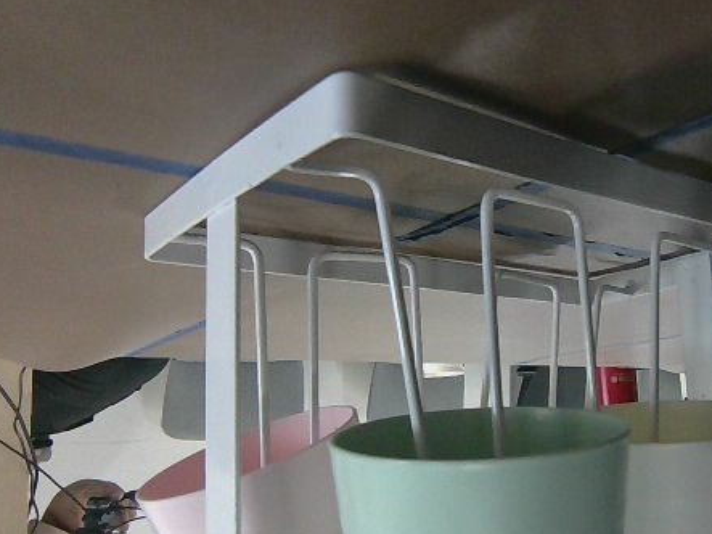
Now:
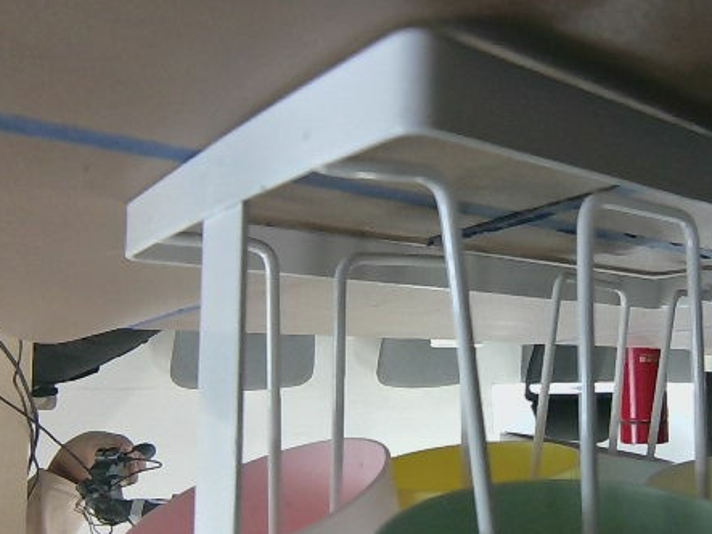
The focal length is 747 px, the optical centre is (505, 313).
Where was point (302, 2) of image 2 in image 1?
[273, 57]
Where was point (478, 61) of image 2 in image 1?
[388, 91]
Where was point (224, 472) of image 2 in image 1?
[227, 393]
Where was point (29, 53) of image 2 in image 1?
[94, 97]
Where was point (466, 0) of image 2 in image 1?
[375, 52]
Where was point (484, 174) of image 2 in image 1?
[417, 180]
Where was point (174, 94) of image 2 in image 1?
[188, 122]
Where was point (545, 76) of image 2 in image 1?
[437, 100]
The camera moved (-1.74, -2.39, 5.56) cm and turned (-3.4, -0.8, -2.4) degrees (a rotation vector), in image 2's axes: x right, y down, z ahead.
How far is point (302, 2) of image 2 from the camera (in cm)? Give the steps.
Same point in image 1: (273, 57)
Lens distortion: small
Corrected for the turn = (273, 57) rotated by (3.4, 0.8, 2.4) degrees = (291, -2)
Disparity in x = 291 - 302 = -11 px
Pixels from centre = 291 - 505 = -214 px
Depth = (focal length × move right - pixels from centre × move ahead) / disparity = (747 × (-1.74) - (-214) × 5.56) / (-11) = (-1299.78 - (-1189.84)) / (-11) = -109.94 / (-11) = 10.0 cm
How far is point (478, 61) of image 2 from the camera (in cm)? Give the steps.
Same point in image 1: (388, 91)
Lens distortion: small
Corrected for the turn = (388, 91) rotated by (3.4, 0.8, 2.4) degrees = (407, 38)
Disparity in x = 407 - 478 = -71 px
Pixels from centre = 407 - 505 = -98 px
Depth = (focal length × move right - pixels from centre × move ahead) / disparity = (747 × (-1.74) - (-98) × 5.56) / (-71) = (-1299.78 - (-544.88)) / (-71) = -754.9 / (-71) = 10.6 cm
